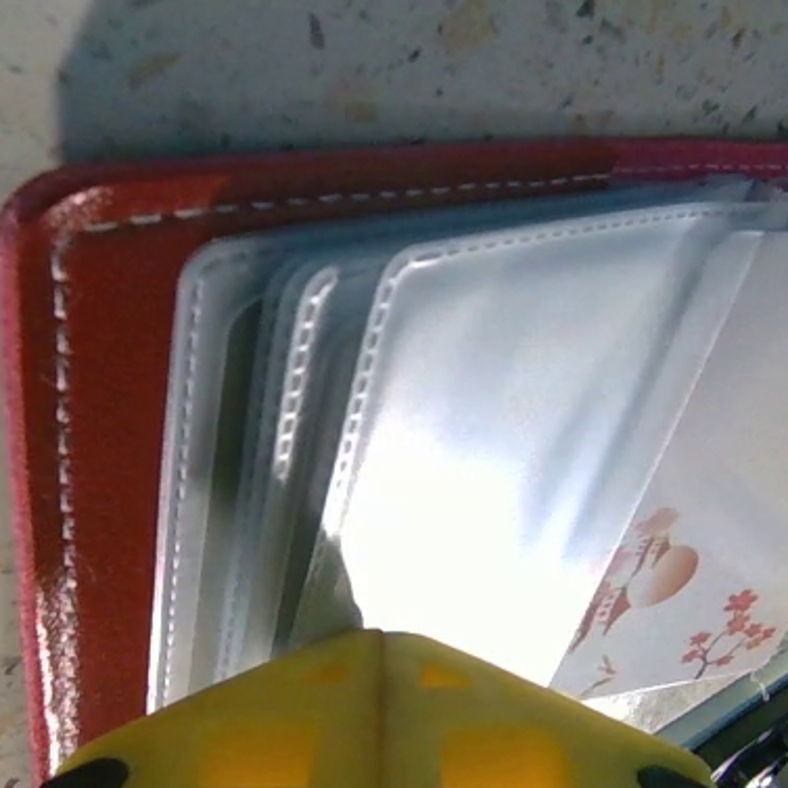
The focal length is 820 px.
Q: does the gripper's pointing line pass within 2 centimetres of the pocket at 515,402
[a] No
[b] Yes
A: [a] No
